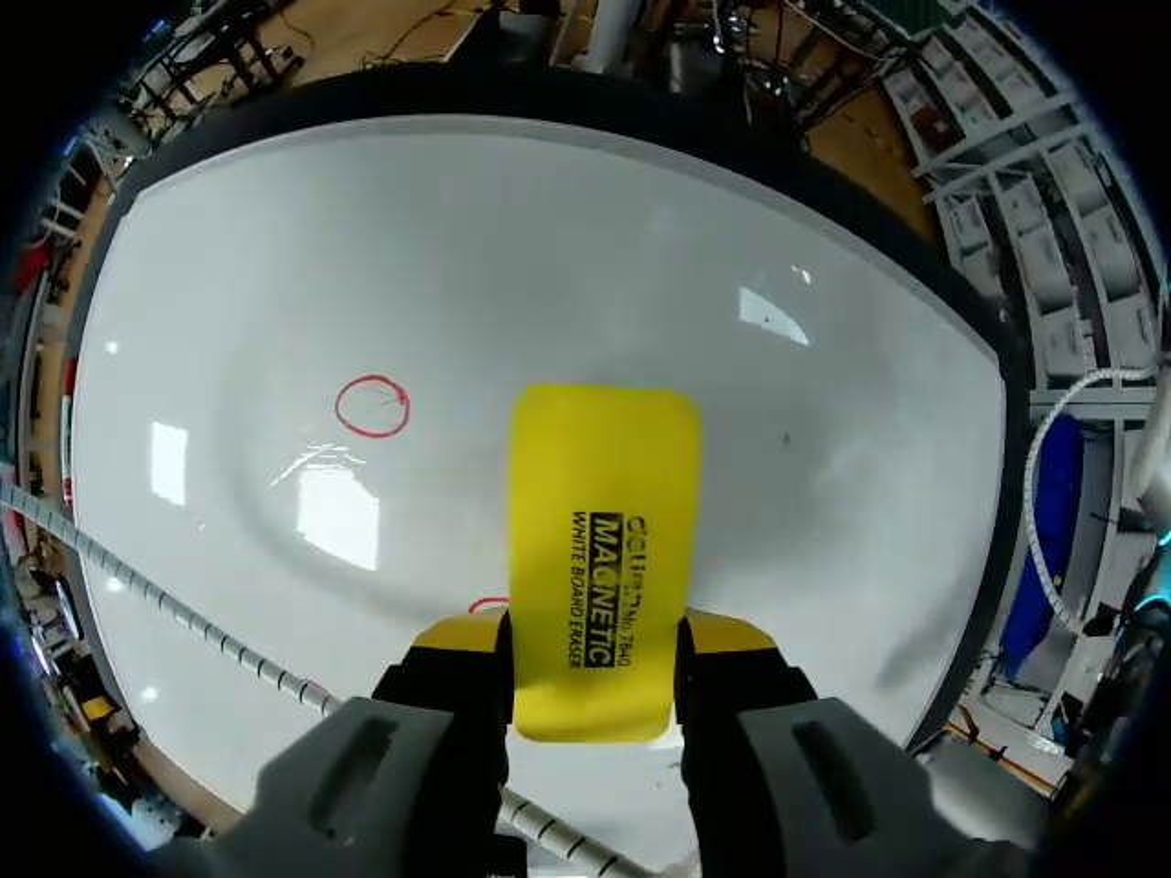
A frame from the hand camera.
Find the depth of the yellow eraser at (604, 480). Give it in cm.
9 cm
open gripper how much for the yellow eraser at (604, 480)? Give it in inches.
2 in
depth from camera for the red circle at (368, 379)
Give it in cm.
14 cm
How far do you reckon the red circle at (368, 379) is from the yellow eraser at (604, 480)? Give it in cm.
11 cm
